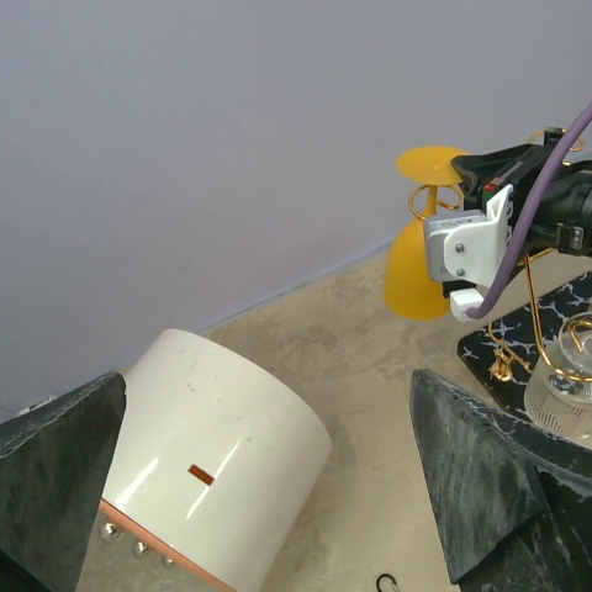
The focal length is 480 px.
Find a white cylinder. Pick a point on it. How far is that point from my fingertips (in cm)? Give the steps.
Where the fingertips would meet: at (265, 381), depth ~ 14.8 cm
White cylinder: at (218, 458), depth ~ 40.6 cm
Ahead = object depth - fingertip depth = 40.6 - 14.8 = 25.8 cm
Right of the fingertips ~ -5.4 cm
Down from the fingertips ~ 10.9 cm
Distance = sqrt(ahead**2 + right**2 + down**2) = sqrt(25.8**2 + (-5.4)**2 + 10.9**2) = 28.5 cm
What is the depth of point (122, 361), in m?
0.783
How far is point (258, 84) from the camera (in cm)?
55.5
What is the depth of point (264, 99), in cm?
57.0
